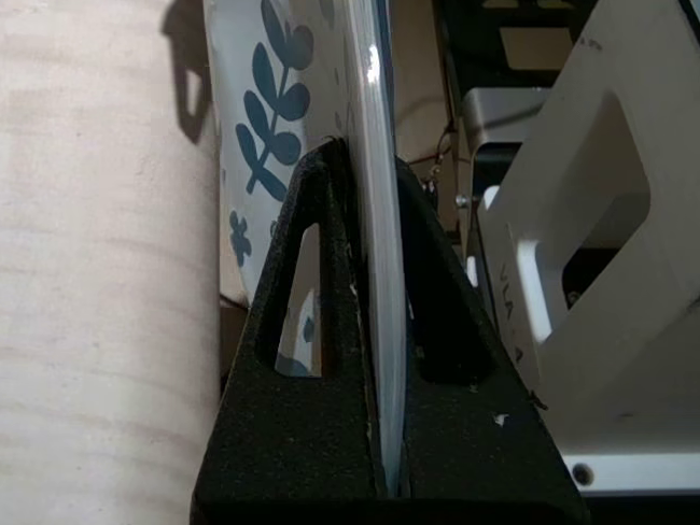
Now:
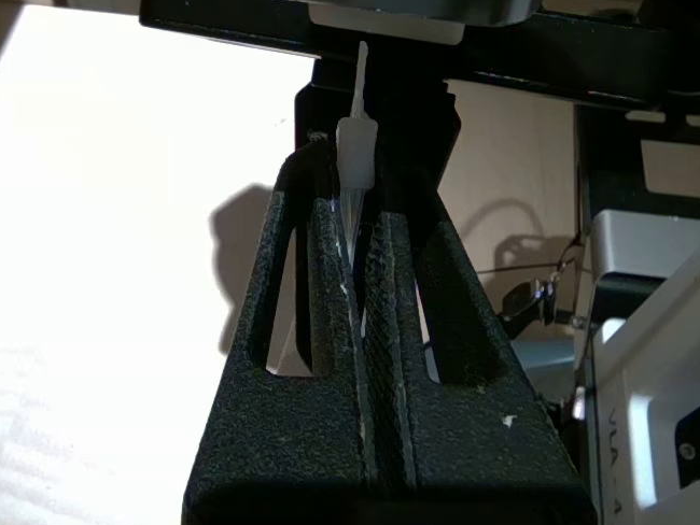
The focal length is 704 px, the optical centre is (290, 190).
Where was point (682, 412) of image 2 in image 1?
[563, 261]
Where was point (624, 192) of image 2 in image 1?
[489, 72]
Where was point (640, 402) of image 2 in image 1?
[527, 248]
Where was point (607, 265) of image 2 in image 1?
[481, 137]
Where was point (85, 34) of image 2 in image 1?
out of view
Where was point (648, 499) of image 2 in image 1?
[544, 331]
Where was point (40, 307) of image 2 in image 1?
out of view
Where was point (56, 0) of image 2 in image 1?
out of view
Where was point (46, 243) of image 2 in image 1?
out of view
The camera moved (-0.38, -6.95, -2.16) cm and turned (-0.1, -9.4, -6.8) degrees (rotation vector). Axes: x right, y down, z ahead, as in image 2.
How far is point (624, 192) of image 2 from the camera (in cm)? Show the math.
In image 1: (489, 72)
Lens distortion: small
Without the rotation = (489, 72) rotated by (0.1, 9.4, 6.8) degrees = (635, 96)
Shift in y = 96 - 192 = -96 px
Pixels from centre = 96 - 190 = -94 px
Depth = (focal length * move down - pixels from centre * move ahead) / shift = (704 * (-6.95) - (-94) * (-2.16)) / (-96) = (-4892.8 - 203.04) / (-96) = -5095.84 / (-96) = 53.1 cm
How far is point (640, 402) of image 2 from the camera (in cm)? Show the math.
In image 1: (527, 248)
Lens distortion: small
Without the rotation = (527, 248) rotated by (0.1, 9.4, 6.8) degrees = (655, 288)
Shift in y = 288 - 402 = -114 px
Pixels from centre = 288 - 190 = 98 px
Depth = (focal length * move down - pixels from centre * move ahead) / shift = (704 * (-6.95) - 98 * (-2.16)) / (-114) = (-4892.8 - (-211.68)) / (-114) = -4681.12 / (-114) = 41.1 cm
